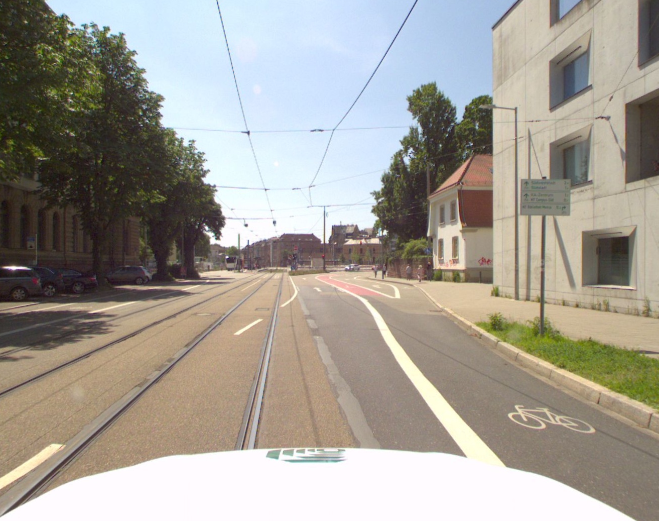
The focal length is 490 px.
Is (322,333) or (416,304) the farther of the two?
(416,304)

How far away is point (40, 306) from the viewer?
17.5 meters

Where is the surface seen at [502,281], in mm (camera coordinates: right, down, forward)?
(8258, 1025, 24188)

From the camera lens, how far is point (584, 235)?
17.9 meters

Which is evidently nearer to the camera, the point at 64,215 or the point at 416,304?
the point at 416,304

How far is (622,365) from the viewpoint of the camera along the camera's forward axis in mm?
7567

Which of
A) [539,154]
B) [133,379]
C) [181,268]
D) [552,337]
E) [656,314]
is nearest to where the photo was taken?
[133,379]

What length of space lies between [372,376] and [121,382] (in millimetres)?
3308

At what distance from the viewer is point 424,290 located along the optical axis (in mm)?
32785

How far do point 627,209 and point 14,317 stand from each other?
1869 centimetres

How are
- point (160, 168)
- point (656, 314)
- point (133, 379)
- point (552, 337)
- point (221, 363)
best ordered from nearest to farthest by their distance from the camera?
point (133, 379), point (221, 363), point (552, 337), point (656, 314), point (160, 168)

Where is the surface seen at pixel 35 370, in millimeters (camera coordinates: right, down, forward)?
(-4083, 1496, 6472)

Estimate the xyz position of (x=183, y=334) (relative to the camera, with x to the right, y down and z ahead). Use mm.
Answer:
(-3138, 1563, 10150)

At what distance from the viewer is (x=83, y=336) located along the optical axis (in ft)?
31.5

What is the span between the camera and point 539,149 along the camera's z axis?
69.0ft

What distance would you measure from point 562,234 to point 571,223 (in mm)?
719

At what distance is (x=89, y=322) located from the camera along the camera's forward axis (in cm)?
1202

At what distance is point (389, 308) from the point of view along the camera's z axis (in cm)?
1904

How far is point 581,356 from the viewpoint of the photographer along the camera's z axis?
8.18 meters

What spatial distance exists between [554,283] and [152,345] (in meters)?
16.3

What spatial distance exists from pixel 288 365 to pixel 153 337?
379 centimetres

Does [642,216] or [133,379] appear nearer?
[133,379]

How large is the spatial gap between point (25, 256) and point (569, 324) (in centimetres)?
3192
